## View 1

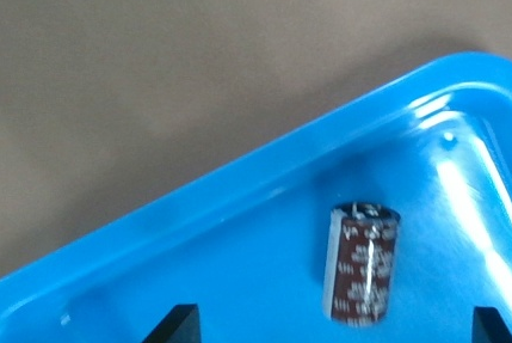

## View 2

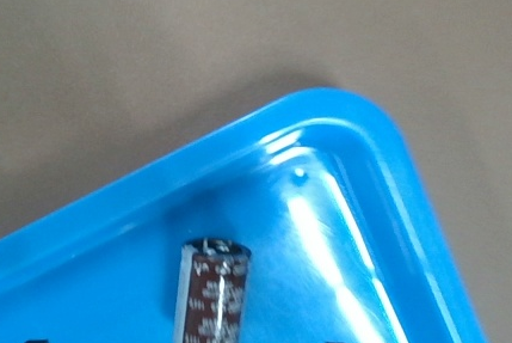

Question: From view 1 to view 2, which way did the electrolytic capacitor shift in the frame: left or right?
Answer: Left

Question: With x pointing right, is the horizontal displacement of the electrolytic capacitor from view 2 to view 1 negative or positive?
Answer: Positive

